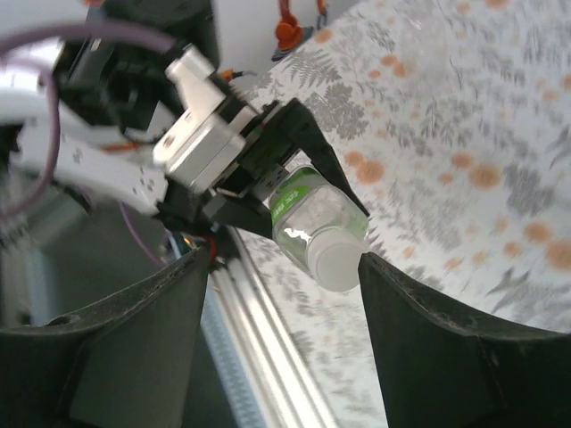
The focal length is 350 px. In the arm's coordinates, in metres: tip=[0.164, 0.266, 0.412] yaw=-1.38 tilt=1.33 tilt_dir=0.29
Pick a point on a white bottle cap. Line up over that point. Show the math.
White bottle cap: pixel (335, 251)
Going straight down, the gripper lands at: (318, 284)
Offset right in the picture ≈ 0.012 m
Offset up in the picture ≈ 0.015 m
Picture right, in the arm's axes = (cos(yaw), sin(yaw)) = (cos(-1.38), sin(-1.38)) = (0.190, -0.982)
Picture up, in the arm's axes = (-sin(yaw), cos(yaw)) = (0.982, 0.190)
Move = offset right × picture right + offset up × picture up = 0.012 × (0.190, -0.982) + 0.015 × (0.982, 0.190) = (0.017, -0.009) m
Target = tip + move = (0.164, 0.266) + (0.017, -0.009) = (0.181, 0.257) m
Length of the move = √(0.017² + (-0.009)²) = 0.019 m
Lined up before moving (within 0.02 m)? 0.019 < 0.02, so yes
